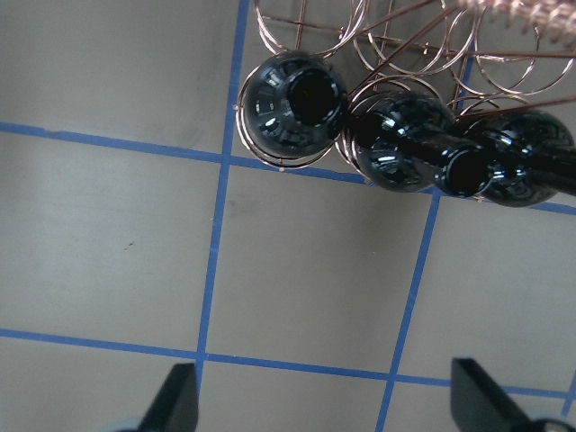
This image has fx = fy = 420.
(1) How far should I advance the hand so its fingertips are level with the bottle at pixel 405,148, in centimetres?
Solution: 11.3 cm
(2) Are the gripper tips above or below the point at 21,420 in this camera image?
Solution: above
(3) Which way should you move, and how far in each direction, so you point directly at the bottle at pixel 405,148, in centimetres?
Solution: right 6.0 cm and up 8.8 cm
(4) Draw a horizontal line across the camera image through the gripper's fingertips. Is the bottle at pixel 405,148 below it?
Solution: no
